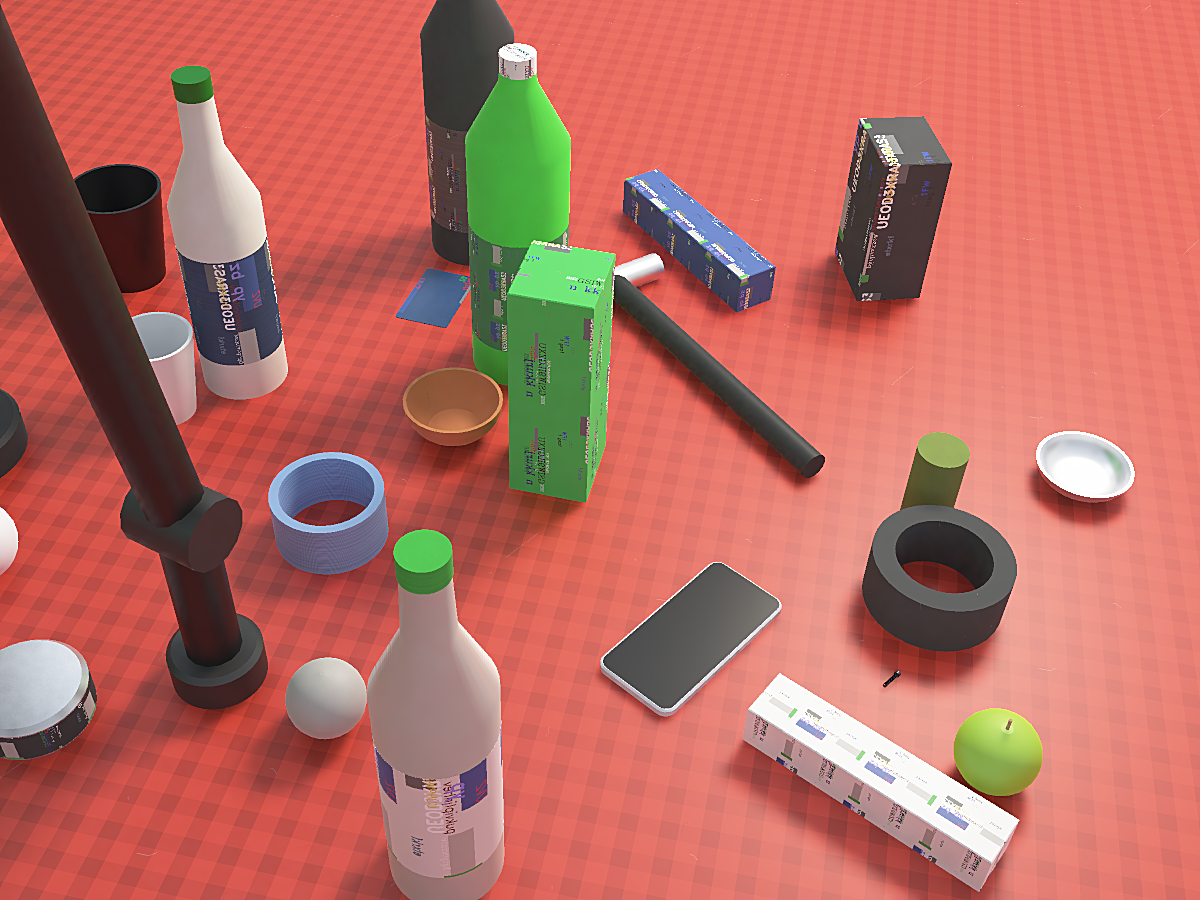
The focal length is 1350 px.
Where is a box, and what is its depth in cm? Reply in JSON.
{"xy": [891, 207], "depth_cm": 129.3}
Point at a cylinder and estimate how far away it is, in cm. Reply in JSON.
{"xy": [936, 471], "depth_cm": 108.9}
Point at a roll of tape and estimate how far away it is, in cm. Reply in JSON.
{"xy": [951, 549], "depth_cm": 109.5}
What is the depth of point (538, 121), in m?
1.090
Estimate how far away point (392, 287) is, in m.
1.357
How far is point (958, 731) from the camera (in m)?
0.949
